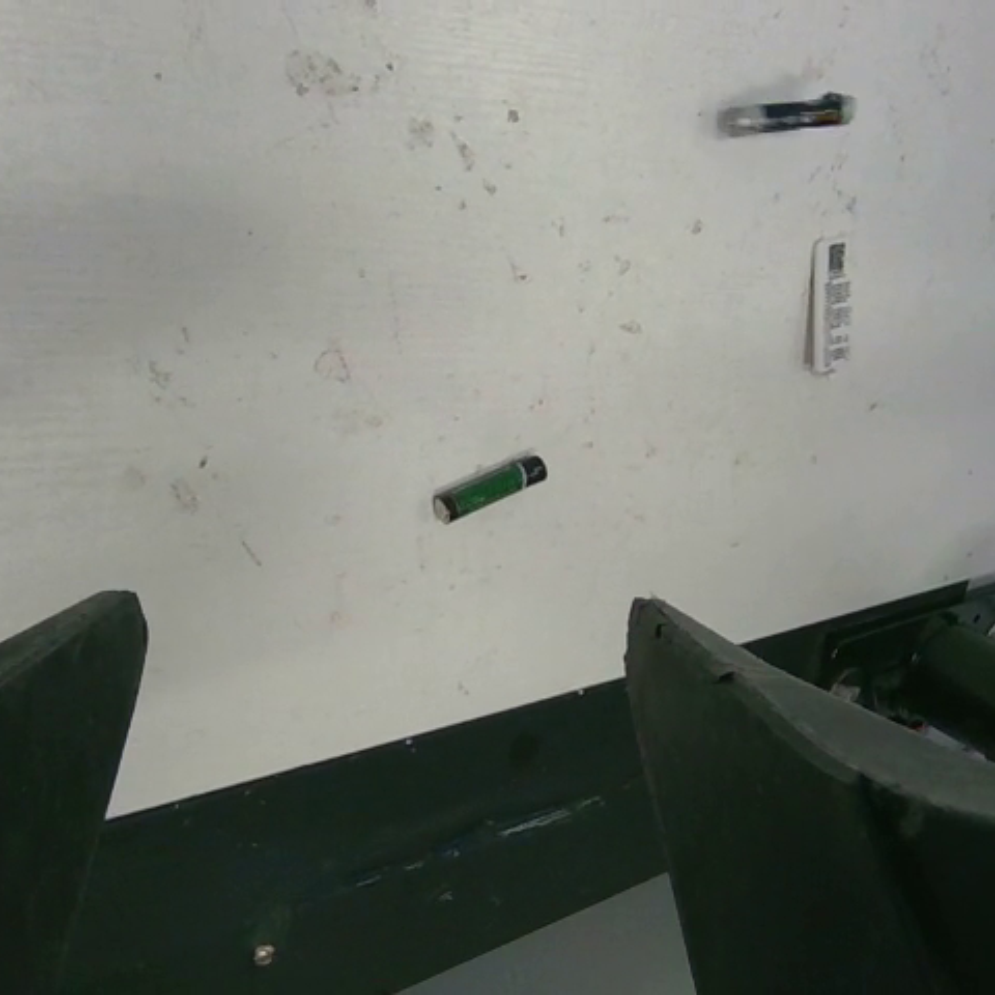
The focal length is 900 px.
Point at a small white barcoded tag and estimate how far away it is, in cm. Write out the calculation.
Position in the image: (830, 291)
Edge pixels: (828, 372), (835, 238)
Apparent size = √((835 - 828)² + (372 - 238)²) = 134 px
Physical size ≈ 5.7 cm
Depth = focal length · physical size / apparent size = 900 · 5.7 / 134 = 38.3 cm
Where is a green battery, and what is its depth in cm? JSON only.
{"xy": [519, 475], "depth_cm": 31.7}
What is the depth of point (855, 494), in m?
0.45
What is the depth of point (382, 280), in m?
0.27
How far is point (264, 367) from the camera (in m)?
0.26
